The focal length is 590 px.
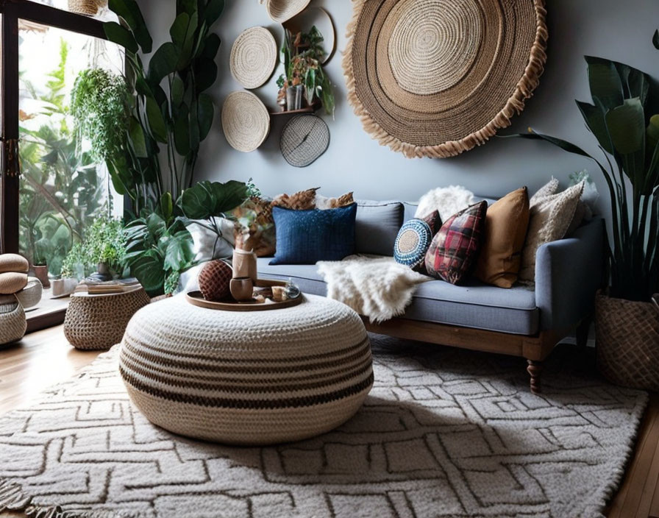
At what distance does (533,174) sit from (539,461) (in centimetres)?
182

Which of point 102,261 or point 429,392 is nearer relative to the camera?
point 429,392

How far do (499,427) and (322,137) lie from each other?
2.33 metres

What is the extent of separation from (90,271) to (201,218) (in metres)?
0.89

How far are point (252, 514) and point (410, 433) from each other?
0.69 m

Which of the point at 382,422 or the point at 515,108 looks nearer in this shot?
the point at 382,422

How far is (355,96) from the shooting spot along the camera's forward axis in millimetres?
3645

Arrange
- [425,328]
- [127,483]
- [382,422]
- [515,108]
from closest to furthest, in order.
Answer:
1. [127,483]
2. [382,422]
3. [425,328]
4. [515,108]

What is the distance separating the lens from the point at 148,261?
12.4 ft

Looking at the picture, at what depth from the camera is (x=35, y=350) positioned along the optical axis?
3.00 meters

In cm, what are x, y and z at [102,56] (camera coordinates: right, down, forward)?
(-157, -140, 406)

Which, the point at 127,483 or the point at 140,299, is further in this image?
the point at 140,299

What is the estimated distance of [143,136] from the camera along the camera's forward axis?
394 cm

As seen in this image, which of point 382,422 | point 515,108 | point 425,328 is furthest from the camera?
point 515,108

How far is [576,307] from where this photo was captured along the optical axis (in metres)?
2.63

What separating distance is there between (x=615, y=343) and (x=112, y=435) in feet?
6.77

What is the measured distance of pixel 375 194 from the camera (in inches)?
146

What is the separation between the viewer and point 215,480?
1.65 metres

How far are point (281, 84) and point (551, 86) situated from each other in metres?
1.71

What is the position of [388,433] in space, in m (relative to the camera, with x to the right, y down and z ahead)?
(0.20, 0.59, 2.00)

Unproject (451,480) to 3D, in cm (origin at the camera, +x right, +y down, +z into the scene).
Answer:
(35, 64, 169)

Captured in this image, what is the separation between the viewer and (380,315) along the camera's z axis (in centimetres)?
266

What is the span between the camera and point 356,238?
11.1 ft
